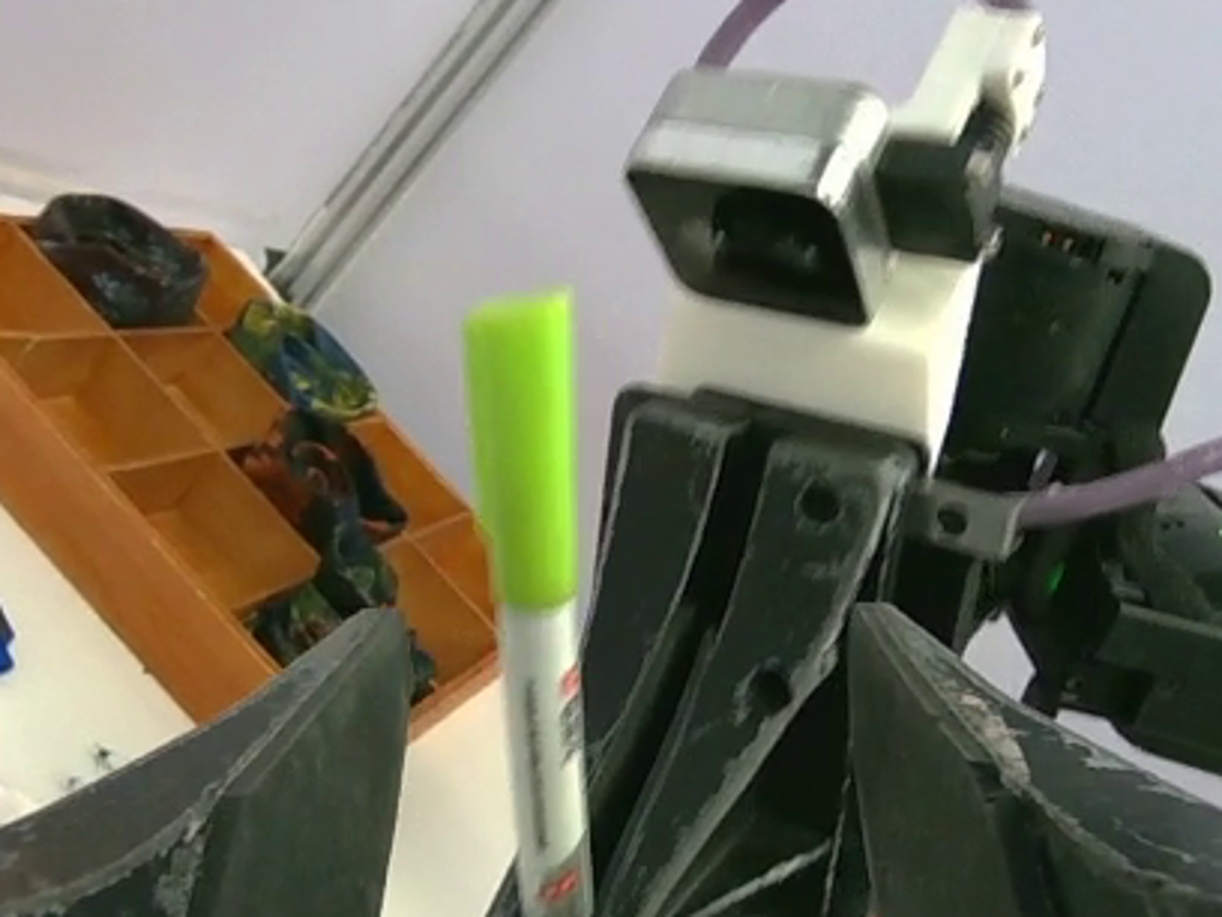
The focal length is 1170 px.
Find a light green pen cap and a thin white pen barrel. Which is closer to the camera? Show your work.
Light green pen cap: pixel (516, 334), depth ≈ 12.8 cm
Thin white pen barrel: pixel (537, 639), depth ≈ 15.1 cm
Depths: 12.8 < 15.1
Closer to the camera: light green pen cap
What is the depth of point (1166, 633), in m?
0.265
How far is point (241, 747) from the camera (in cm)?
9.7
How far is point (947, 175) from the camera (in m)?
0.190
